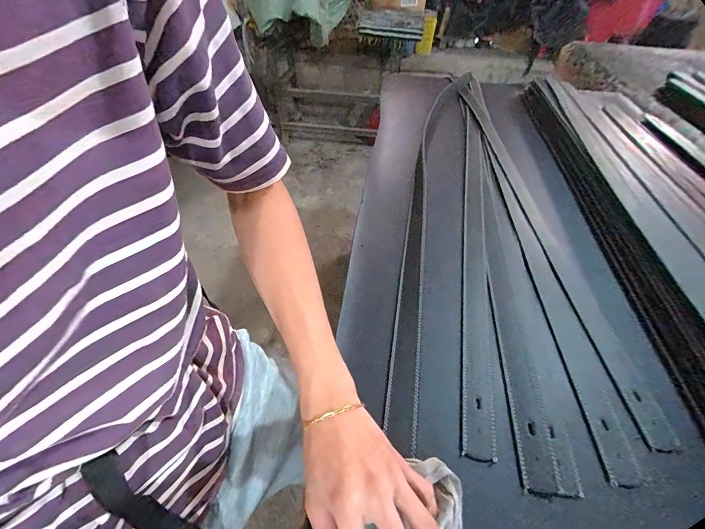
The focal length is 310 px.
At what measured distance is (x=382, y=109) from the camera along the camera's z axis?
867mm

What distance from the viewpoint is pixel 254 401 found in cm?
41.2

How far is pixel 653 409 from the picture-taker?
0.321m

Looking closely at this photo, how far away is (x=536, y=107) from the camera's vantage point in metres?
0.919

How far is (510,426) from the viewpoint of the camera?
30.6 cm

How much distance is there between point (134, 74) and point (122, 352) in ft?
0.630

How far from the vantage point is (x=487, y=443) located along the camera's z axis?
11.62 inches

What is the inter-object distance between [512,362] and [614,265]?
0.899 ft

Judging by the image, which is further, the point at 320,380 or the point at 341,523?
the point at 320,380

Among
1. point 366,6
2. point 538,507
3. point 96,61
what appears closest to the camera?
point 96,61

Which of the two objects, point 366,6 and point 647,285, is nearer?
point 647,285

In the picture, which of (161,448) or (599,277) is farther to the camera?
(599,277)

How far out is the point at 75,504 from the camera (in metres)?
0.241

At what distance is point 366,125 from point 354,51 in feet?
1.657

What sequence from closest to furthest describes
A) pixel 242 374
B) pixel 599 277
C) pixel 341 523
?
pixel 341 523
pixel 242 374
pixel 599 277

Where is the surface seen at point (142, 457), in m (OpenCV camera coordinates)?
(-0.191, 0.175, 0.278)

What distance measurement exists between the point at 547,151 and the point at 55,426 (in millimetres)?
919

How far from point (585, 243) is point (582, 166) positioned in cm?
21.5

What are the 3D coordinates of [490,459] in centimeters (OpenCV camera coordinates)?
(13.0, 18.2, 28.7)

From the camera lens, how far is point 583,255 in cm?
50.4

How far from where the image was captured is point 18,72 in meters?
0.141

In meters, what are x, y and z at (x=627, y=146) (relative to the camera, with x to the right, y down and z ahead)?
(0.620, -0.266, 0.691)

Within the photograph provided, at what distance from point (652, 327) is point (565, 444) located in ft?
0.697
